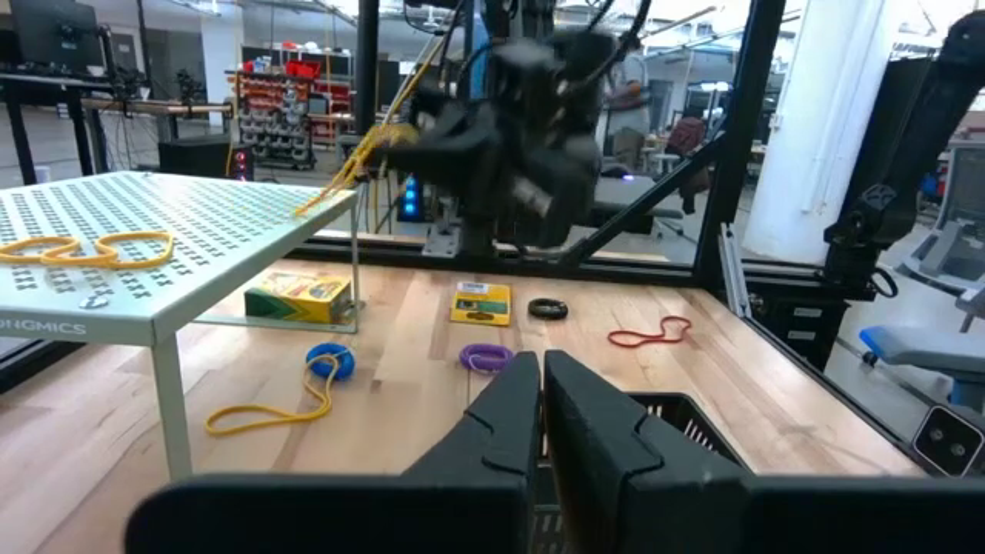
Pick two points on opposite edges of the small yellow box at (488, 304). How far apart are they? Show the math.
Real size: about 7.1 cm
Opposite edges: (455, 301), (510, 306)
Size in pixels = sqrt((510 - 455)^2 + (306 - 301)^2) = 55 px
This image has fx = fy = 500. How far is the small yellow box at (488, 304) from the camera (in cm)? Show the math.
Depth = focal length * real size / size in pixels = 500 * 7.1 / 55 = 64.5 cm
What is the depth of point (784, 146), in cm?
366.3
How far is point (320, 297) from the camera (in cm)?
56.3
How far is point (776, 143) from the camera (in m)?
3.704
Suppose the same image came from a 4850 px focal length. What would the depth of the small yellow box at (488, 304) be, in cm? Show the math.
Depth = focal length * real size / size in pixels = 4850 * 7.1 / 55 = 626.1 cm
